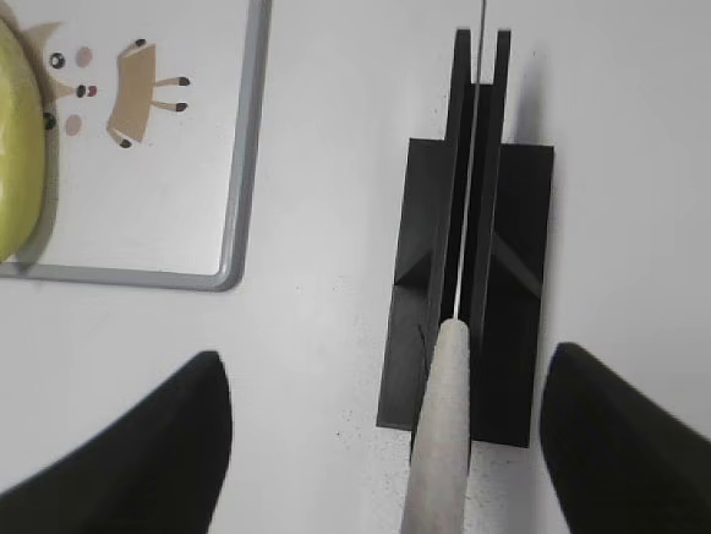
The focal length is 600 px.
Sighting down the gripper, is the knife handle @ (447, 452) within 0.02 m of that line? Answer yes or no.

No

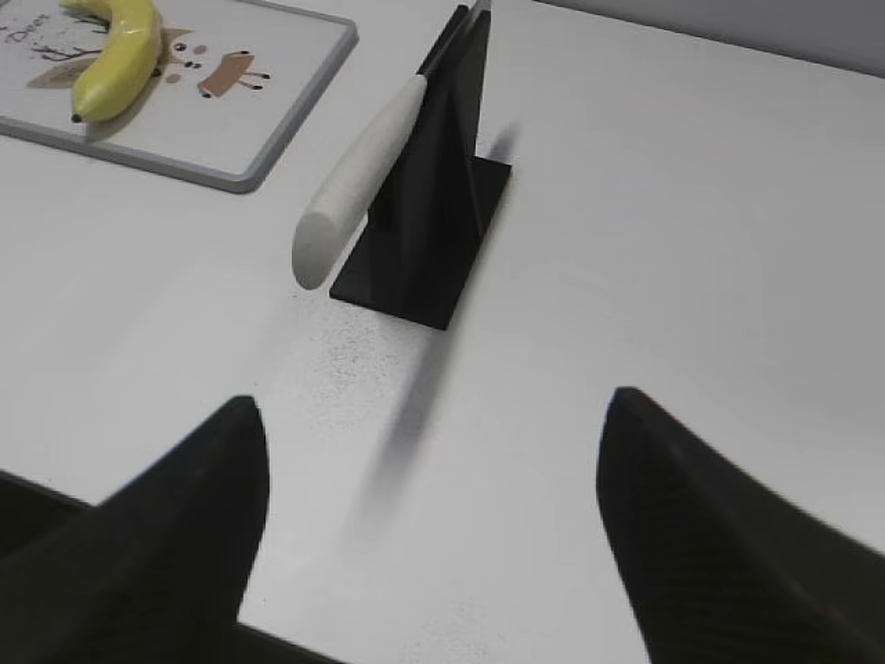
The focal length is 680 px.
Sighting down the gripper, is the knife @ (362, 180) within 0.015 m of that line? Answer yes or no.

No

